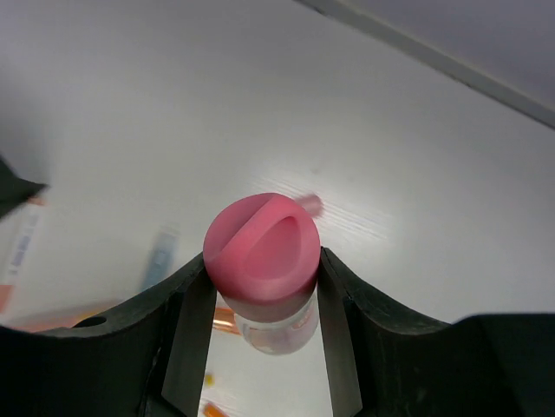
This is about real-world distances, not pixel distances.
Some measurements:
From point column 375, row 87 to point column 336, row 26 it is four inches.
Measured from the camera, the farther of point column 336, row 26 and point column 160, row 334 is point column 336, row 26.
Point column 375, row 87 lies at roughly seventeen inches from the camera.
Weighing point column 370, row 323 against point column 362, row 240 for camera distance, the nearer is point column 370, row 323.
